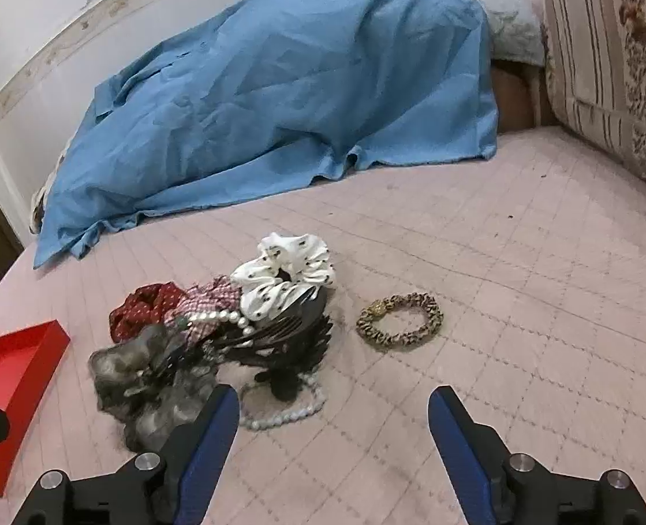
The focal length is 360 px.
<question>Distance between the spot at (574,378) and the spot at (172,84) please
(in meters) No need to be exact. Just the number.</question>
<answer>0.80</answer>
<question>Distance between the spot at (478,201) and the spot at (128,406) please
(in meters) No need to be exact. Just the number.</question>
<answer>0.40</answer>
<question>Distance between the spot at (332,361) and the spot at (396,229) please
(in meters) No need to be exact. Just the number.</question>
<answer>0.18</answer>
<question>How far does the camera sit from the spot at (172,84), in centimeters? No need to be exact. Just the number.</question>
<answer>64</answer>
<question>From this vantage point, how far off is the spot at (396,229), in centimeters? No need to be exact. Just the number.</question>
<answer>37</answer>
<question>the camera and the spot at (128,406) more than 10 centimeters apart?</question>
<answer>yes</answer>
